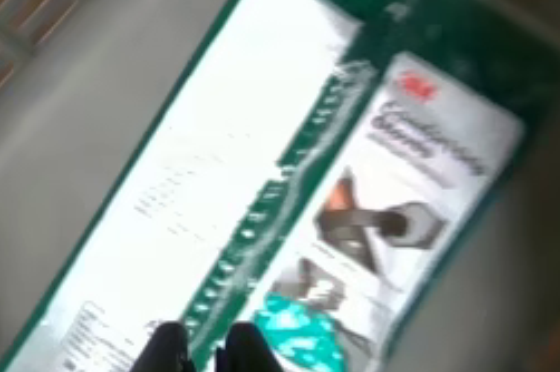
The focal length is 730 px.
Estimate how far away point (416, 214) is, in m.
0.301
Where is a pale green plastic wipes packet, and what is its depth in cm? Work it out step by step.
Location: (358, 105)
Endpoints: (113, 186), (387, 358)
Apparent size = sqrt((387 - 113)^2 + (358 - 186)^2) = 324 px
Real size: about 13.3 cm
Distance = focal length * real size / apparent size = 730 * 13.3 / 324 = 30.0 cm
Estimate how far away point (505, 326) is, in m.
0.294
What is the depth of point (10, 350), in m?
0.302
